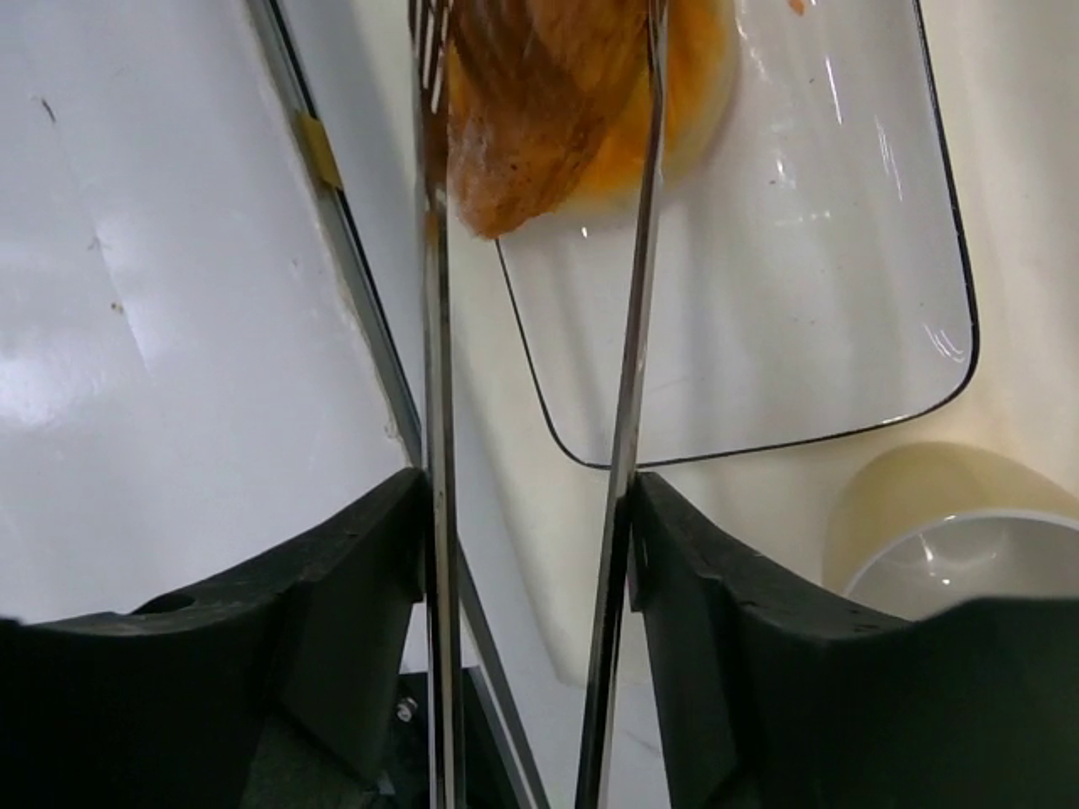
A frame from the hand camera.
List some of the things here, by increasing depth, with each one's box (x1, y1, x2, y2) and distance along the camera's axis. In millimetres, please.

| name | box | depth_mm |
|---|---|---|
| cream cup | [823, 443, 1079, 620] | 162 |
| white enamel tray | [501, 0, 976, 465] | 238 |
| white enamel tray | [0, 0, 405, 622] | 367 |

